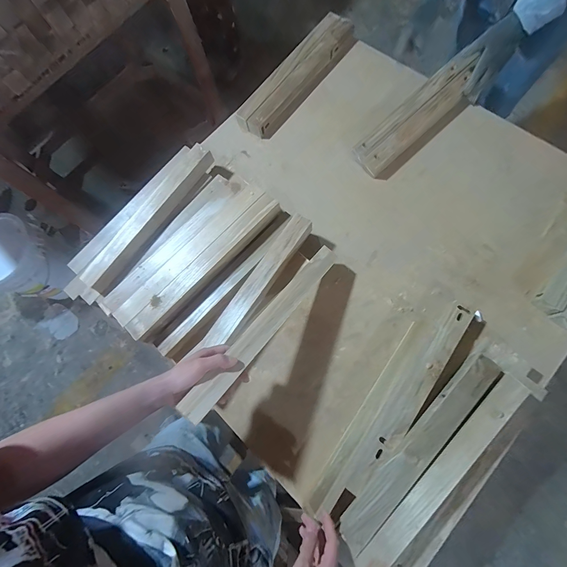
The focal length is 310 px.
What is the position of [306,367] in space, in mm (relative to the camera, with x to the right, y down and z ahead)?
(53, 194, 715)

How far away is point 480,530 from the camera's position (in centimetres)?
115.8

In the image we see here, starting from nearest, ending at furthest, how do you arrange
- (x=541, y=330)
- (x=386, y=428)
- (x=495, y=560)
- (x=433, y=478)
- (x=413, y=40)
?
(x=433, y=478)
(x=386, y=428)
(x=541, y=330)
(x=413, y=40)
(x=495, y=560)

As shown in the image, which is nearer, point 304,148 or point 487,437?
point 487,437

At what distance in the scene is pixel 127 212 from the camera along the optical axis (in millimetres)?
834

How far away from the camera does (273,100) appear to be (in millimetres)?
879

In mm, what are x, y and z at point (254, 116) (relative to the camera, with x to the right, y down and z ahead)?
(-82, -474, 872)

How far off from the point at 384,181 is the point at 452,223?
0.657 feet

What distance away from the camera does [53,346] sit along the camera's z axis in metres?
1.557

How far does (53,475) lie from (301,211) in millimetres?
683

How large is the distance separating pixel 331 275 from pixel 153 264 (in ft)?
1.409

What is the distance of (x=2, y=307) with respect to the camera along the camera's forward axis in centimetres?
172.5

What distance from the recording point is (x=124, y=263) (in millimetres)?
774

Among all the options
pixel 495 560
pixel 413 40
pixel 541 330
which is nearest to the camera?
pixel 541 330

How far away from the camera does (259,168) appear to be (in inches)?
34.75

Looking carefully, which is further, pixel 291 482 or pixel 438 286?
pixel 438 286

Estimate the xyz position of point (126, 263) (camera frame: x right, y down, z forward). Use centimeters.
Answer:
(-39.7, -5.0, 77.8)

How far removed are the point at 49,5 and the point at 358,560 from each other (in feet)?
4.244

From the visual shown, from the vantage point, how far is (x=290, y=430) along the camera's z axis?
674 mm

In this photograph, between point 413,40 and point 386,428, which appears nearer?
point 386,428

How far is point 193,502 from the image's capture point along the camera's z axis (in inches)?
17.43

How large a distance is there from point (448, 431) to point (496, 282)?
366 millimetres

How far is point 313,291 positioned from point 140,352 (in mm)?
1072
